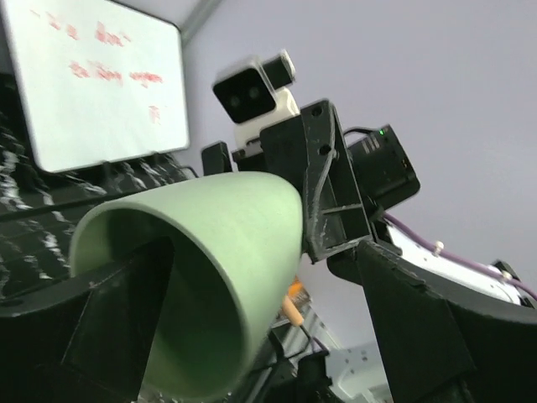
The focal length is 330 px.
gripper has to go right for the cup at pixel 226,243? Format: JSON
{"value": false}
